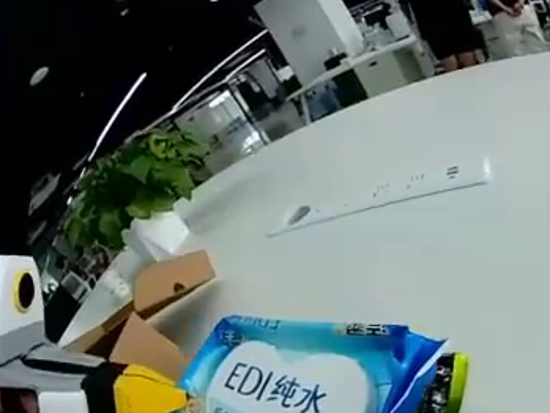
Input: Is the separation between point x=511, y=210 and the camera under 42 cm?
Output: Yep
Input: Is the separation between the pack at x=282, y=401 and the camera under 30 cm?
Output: Yep
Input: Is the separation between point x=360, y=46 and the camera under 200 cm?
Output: Nope
